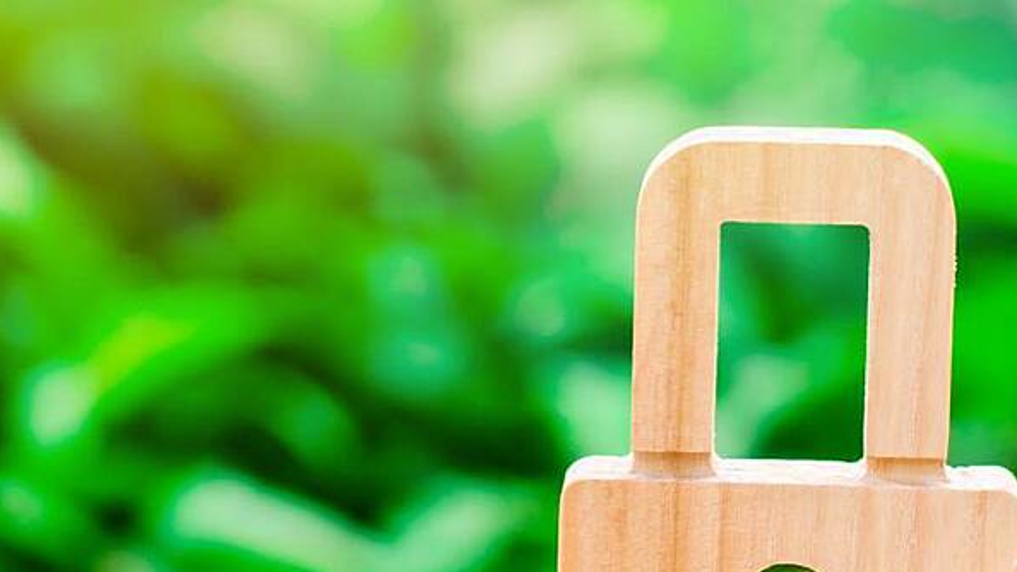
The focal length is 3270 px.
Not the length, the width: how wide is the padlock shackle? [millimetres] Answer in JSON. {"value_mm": 41}
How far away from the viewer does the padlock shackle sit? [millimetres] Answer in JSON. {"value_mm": 420}
